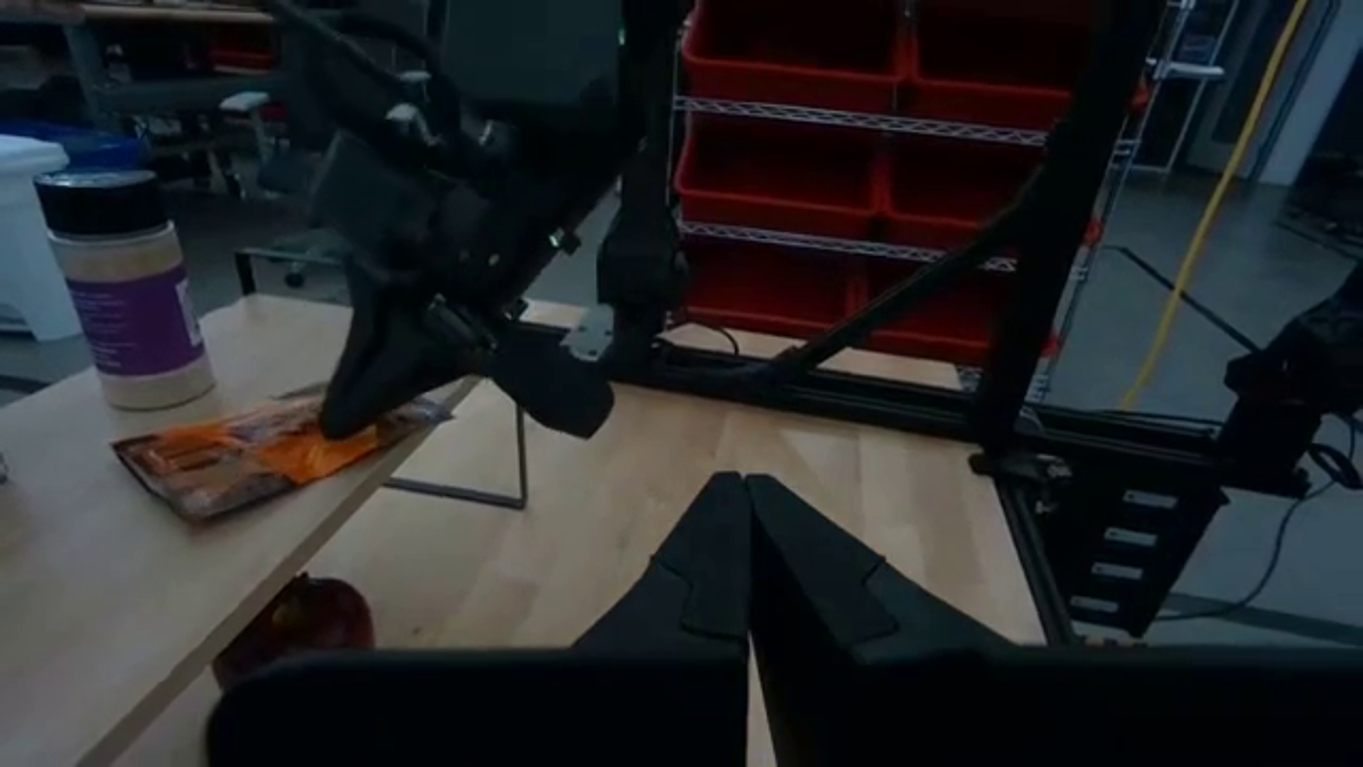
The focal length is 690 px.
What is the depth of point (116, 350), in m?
0.330
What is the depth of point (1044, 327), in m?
0.582
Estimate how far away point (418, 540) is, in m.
0.503
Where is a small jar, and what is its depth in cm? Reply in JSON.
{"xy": [111, 231], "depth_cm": 30.4}
